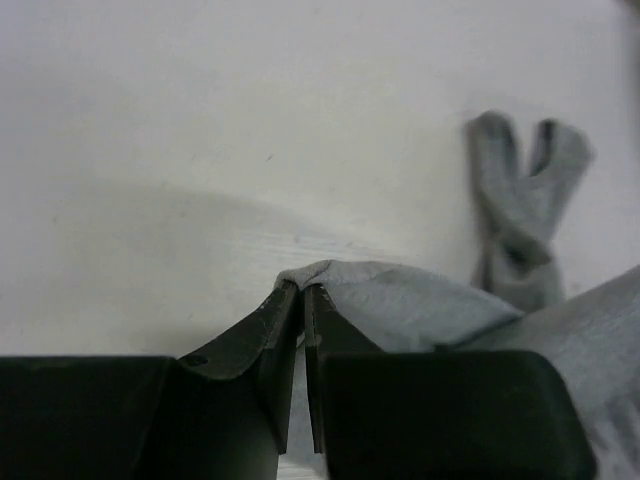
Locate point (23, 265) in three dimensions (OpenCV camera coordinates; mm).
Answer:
(-171, 12, 227)

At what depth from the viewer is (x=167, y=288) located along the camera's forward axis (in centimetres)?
25.5

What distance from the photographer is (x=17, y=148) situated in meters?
0.239

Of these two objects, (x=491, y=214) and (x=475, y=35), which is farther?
(x=475, y=35)

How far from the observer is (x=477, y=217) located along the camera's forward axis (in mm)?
373

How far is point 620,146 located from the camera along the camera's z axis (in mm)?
495

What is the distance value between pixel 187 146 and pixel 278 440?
0.229 metres

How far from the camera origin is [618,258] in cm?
44.5

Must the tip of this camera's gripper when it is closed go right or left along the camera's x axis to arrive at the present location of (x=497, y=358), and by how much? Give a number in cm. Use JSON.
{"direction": "right", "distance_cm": 2.1}

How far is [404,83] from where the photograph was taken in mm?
374

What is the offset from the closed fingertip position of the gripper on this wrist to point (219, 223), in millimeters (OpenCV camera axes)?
(-61, -32, 128)

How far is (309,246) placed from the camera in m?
0.300

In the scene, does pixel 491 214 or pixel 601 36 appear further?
pixel 601 36

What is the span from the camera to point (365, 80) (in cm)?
35.7

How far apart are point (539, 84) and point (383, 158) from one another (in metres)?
0.261

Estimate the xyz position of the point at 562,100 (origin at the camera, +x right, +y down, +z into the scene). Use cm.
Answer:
(30.4, -17.6, 46.9)

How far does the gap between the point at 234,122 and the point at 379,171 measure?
0.423 ft

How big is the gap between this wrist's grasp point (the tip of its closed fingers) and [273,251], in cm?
14.1

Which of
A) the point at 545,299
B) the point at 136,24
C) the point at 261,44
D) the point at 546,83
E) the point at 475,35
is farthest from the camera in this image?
the point at 546,83

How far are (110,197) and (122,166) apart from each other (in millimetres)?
23

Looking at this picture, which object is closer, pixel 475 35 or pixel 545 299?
pixel 545 299

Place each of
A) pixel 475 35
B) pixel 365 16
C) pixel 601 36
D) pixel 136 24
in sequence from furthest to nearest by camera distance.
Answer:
pixel 601 36
pixel 475 35
pixel 365 16
pixel 136 24

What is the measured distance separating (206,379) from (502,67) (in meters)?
0.505

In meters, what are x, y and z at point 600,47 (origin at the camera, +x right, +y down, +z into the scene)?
(0.394, -0.271, 0.529)

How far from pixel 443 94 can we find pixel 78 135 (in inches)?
12.90

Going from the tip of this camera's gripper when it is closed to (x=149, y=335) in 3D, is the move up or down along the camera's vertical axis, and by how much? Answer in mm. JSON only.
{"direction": "down", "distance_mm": 40}

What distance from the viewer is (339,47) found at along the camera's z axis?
1.158 feet
